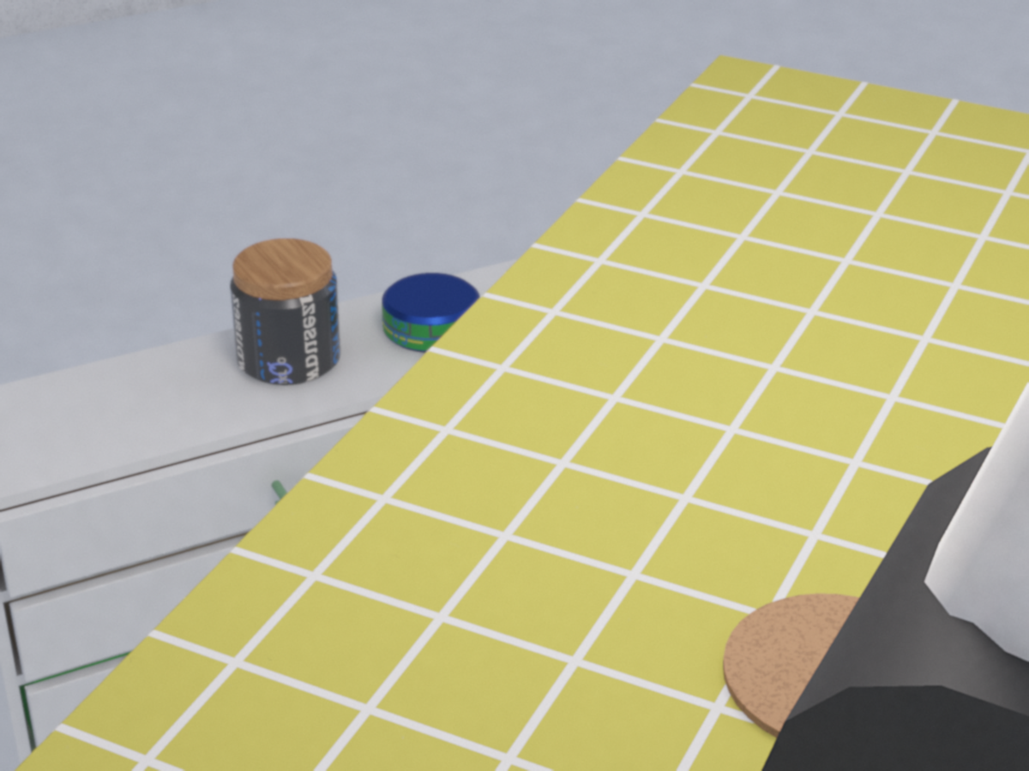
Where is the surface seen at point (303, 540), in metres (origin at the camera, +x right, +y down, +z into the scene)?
(-0.088, 0.065, 0.767)

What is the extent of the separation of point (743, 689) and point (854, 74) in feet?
8.545

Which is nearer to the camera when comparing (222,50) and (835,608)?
(835,608)

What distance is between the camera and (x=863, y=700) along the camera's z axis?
1.472 feet

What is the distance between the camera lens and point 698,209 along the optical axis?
1016 millimetres

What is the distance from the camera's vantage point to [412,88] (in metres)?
3.096

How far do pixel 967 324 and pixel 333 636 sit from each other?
1.245ft

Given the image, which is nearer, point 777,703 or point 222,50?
point 777,703

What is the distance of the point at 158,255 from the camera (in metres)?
2.611

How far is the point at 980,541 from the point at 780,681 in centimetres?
25.2

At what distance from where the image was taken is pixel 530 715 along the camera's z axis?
26.78 inches

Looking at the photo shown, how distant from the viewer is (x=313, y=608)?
2.396ft

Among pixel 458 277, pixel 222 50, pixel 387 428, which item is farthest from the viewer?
pixel 222 50

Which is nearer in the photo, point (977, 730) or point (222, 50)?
point (977, 730)

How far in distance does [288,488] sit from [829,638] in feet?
2.762

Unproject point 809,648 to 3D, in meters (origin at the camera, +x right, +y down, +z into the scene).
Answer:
(0.113, 0.101, 0.706)

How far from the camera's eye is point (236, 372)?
1.536 m

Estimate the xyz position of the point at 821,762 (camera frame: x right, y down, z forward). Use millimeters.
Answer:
(78, 96, 466)

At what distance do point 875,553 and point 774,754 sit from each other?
0.992ft

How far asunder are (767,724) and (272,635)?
0.194 meters

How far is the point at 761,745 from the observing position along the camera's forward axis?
26.31 inches

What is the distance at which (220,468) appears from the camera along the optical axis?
145.4 centimetres

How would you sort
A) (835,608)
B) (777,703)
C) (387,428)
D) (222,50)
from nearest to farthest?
1. (777,703)
2. (835,608)
3. (387,428)
4. (222,50)
